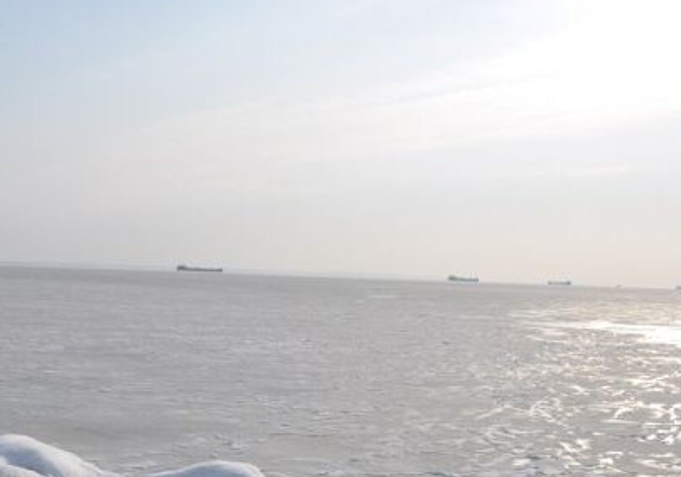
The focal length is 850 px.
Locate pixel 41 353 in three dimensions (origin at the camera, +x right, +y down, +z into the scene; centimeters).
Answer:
(-737, 282, 2029)

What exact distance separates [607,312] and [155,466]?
62.3 m

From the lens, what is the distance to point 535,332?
3629cm

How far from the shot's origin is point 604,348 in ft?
96.7

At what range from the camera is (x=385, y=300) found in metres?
73.3

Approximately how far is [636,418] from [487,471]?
17.2 feet

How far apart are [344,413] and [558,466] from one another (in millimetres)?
4094

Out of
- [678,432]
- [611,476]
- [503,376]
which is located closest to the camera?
[611,476]

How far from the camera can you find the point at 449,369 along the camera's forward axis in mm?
20440

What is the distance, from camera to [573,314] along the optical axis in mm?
60617

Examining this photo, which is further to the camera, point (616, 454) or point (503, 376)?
point (503, 376)

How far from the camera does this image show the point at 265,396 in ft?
49.6

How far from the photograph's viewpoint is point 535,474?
10.1m

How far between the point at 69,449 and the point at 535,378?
11.9 m

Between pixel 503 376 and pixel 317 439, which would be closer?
pixel 317 439

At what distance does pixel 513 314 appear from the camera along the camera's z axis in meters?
55.5

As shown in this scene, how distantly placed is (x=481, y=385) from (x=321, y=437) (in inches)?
267

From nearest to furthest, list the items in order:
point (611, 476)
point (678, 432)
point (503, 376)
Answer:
1. point (611, 476)
2. point (678, 432)
3. point (503, 376)

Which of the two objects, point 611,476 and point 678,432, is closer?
point 611,476

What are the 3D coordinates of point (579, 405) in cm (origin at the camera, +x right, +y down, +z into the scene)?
(426, 301, 1560)

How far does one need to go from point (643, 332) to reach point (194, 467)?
36.9m

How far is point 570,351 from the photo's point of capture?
2739 centimetres

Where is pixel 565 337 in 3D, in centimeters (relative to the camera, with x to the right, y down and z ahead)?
(873, 392, 3403)
